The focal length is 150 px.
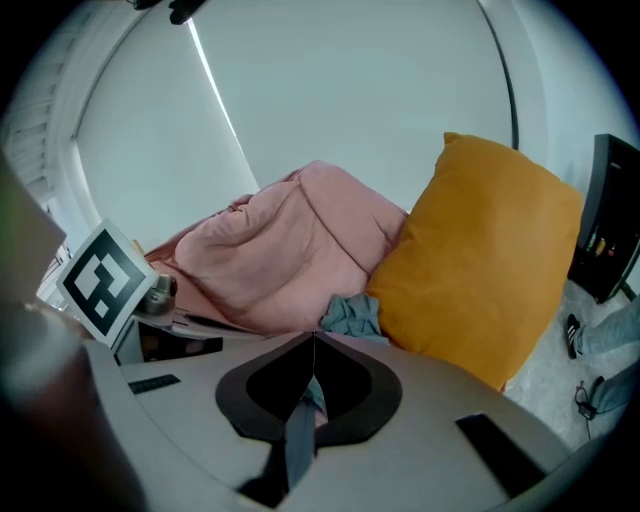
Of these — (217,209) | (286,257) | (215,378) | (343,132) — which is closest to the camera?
(215,378)

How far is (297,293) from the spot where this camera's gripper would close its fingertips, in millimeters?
282

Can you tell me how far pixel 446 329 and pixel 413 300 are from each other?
0.252ft

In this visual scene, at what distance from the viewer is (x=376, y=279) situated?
0.327 m

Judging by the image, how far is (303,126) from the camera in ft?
1.714

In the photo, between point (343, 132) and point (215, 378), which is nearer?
point (215, 378)

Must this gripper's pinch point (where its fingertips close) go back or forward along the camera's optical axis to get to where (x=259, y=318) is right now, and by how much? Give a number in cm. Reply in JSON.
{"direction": "forward", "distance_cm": 21.4}

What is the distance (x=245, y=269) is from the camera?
0.317 m

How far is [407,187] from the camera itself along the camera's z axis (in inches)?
26.51

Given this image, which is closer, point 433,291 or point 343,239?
point 433,291

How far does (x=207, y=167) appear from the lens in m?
0.635

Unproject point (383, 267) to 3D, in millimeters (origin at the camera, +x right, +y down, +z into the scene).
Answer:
(145, 25, 323)

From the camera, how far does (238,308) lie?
0.303 m

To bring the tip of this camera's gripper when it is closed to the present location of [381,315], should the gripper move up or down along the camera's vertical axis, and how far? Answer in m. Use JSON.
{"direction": "down", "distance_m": 0.071}

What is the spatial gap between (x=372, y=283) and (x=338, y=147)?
0.592m

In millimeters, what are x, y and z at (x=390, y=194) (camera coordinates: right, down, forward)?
(369, -319, 704)

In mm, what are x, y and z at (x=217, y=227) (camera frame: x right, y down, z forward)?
(-225, -64, 297)

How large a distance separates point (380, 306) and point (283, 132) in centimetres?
73.8

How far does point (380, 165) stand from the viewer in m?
0.617

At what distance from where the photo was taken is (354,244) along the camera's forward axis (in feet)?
1.366

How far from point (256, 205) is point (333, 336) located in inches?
13.72

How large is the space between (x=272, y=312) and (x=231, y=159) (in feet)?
2.489

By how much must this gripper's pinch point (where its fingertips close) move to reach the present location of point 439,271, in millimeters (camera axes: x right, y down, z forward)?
(210, -28, 109)

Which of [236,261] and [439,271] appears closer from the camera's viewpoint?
[439,271]

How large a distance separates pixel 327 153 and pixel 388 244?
1.616 feet

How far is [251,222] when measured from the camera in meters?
0.327

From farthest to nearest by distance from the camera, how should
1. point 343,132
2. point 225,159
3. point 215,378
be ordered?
point 225,159
point 343,132
point 215,378
